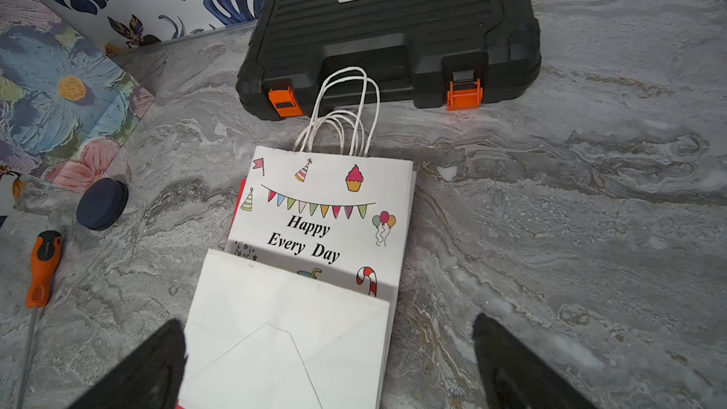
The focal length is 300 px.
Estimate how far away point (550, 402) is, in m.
0.06
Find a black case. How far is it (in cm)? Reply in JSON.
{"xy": [449, 24], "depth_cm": 34.8}
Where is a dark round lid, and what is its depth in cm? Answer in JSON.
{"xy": [103, 204], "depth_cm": 48.0}
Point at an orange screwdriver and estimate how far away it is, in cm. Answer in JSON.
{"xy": [50, 241], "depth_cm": 48.0}
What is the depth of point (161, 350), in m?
0.08
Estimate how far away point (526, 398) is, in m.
0.07
